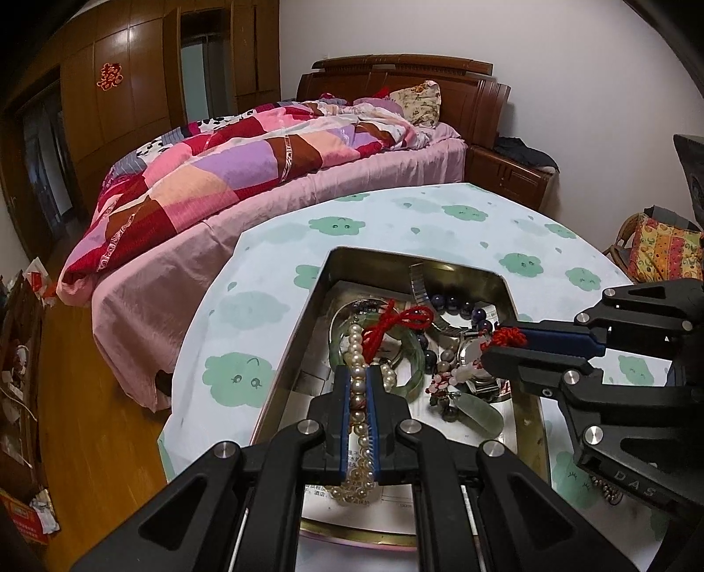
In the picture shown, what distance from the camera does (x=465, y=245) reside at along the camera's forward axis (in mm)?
303

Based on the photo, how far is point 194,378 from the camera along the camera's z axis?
172 millimetres

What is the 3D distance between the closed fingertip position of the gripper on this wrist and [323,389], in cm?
5.1

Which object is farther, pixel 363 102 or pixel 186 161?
pixel 363 102

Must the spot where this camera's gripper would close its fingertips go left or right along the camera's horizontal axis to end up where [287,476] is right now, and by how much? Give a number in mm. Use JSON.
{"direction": "left", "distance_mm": 17}

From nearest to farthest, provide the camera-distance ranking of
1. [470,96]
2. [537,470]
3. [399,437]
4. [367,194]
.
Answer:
1. [399,437]
2. [537,470]
3. [367,194]
4. [470,96]

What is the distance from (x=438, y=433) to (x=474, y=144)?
178.5cm

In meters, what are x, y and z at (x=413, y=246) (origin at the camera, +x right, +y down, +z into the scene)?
(0.066, -0.065, 0.296)

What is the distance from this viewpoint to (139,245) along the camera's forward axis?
20.44 inches

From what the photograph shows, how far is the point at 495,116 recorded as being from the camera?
1189 mm

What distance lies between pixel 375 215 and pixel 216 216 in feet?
1.725

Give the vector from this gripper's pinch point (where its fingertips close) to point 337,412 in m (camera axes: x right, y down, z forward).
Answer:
(-0.006, 0.002, -0.045)

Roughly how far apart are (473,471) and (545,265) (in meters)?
0.320

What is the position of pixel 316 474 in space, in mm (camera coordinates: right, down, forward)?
(-11, 48, 65)

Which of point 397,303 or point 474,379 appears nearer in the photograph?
point 474,379

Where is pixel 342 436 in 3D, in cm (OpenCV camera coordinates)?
(-0.4, 4.1, 7.6)

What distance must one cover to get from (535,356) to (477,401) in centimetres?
6.7

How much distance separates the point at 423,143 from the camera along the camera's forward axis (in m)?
1.176

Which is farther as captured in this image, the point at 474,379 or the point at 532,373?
the point at 474,379

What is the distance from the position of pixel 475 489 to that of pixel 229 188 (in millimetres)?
813

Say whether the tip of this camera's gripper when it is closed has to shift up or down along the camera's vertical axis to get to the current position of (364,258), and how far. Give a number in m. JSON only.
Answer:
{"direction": "up", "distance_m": 0.072}

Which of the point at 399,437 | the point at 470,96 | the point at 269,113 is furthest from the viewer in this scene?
the point at 470,96

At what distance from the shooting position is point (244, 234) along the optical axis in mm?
327

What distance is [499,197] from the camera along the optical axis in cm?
40.0

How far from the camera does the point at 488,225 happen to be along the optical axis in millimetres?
335

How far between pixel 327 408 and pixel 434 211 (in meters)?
0.331

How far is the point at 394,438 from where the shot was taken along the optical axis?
3.00 inches
